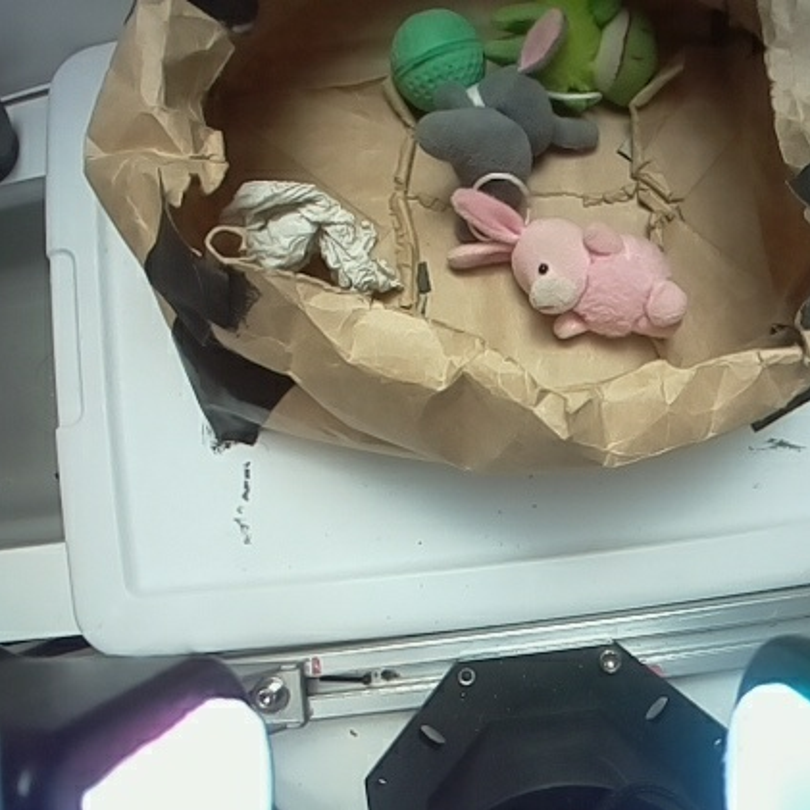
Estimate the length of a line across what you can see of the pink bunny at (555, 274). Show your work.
Actual size ≈ 10.1 cm
Endpoints: (457, 248), (686, 309)
Size in pixels = √((686 - 457)² + (309 - 248)²) = 237 px
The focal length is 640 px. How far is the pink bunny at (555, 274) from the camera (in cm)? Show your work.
Distance = focal length × actual size / size in pixels = 640 × 10.1 / 237 = 27.3 cm
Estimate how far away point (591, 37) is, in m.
0.26
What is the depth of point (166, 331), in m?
0.29
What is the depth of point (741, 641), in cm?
27.6
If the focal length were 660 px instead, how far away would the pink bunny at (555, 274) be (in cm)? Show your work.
Distance = focal length × actual size / size in pixels = 660 × 10.1 / 237 = 28.1 cm
